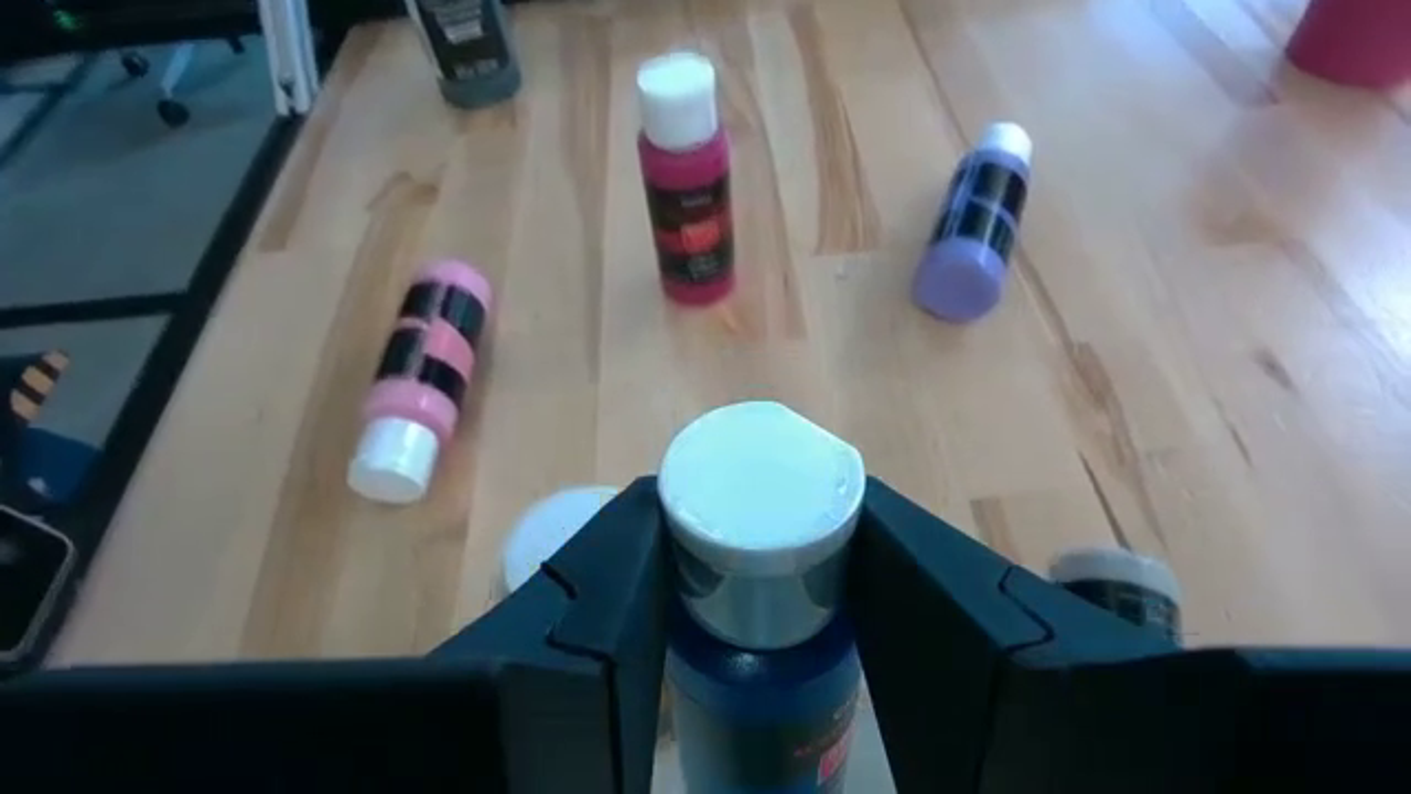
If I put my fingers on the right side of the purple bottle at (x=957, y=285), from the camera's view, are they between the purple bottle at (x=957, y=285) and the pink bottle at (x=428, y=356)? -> No
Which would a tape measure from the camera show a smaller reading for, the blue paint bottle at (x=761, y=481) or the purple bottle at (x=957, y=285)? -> The blue paint bottle
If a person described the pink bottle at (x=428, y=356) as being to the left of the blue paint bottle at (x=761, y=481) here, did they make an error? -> No
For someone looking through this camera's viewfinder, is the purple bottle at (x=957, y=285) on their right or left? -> Right
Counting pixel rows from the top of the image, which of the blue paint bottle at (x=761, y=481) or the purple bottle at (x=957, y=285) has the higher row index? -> The blue paint bottle
